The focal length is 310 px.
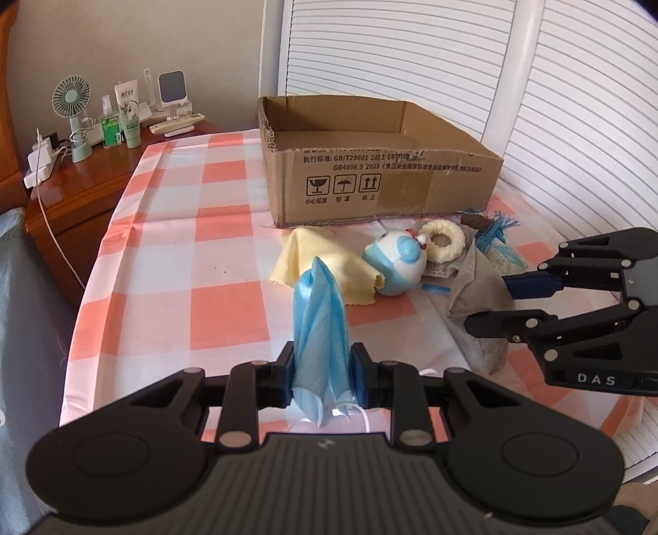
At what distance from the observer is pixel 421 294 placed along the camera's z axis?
0.797 feet

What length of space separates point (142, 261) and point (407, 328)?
0.751 feet

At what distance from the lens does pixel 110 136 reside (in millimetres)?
539

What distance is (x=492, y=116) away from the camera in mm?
440

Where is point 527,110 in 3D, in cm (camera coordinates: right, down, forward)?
(34.8, -28.6, 38.3)

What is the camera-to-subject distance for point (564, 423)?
2.06 inches

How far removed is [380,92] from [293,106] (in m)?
0.354

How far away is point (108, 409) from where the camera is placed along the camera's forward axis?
0.196 feet

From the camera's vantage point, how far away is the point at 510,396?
72 millimetres

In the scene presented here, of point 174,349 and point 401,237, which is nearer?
point 174,349

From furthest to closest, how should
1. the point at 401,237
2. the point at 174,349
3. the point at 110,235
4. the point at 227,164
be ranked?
1. the point at 227,164
2. the point at 110,235
3. the point at 401,237
4. the point at 174,349

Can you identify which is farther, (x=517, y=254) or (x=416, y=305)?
(x=517, y=254)

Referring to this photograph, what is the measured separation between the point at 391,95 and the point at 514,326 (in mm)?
672

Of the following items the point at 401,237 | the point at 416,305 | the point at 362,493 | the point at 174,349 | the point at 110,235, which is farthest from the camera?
the point at 110,235

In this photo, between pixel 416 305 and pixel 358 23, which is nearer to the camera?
pixel 416 305

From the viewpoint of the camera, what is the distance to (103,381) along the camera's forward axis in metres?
0.156

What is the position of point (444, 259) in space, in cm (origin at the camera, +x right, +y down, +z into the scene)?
(9.7, -1.4, 23.6)

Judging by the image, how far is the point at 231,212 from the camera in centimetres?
29.9

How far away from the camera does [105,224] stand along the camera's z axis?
0.486 metres

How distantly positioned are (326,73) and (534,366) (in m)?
0.881

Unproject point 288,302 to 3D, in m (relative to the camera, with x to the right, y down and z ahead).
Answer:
(-0.027, 0.019, 0.228)

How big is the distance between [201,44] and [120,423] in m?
1.038

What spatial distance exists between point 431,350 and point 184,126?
70.6 cm
